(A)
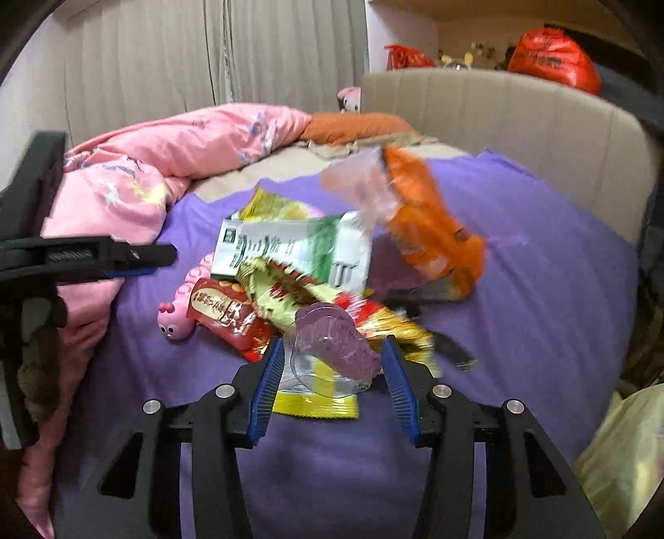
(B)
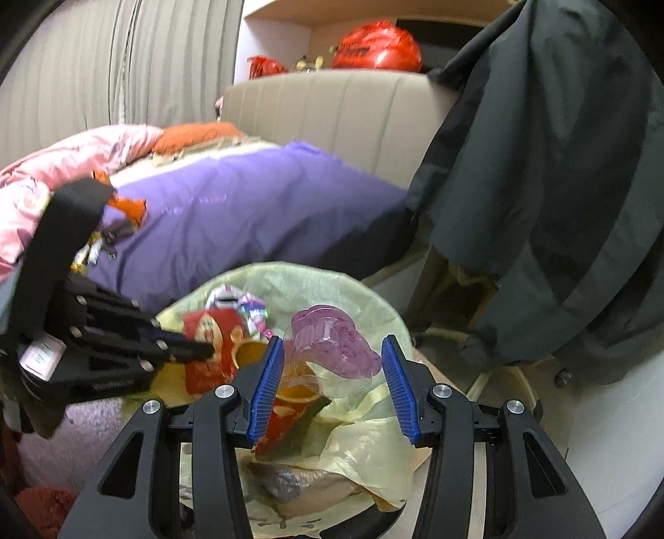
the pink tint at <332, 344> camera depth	0.112 m
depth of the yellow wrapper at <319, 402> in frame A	0.146 m
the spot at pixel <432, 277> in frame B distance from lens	0.975 m
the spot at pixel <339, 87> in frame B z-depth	0.671 m
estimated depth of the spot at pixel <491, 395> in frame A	0.137 m
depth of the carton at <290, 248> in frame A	0.198 m
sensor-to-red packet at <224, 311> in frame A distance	0.186 m
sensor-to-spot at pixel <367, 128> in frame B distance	0.660 m
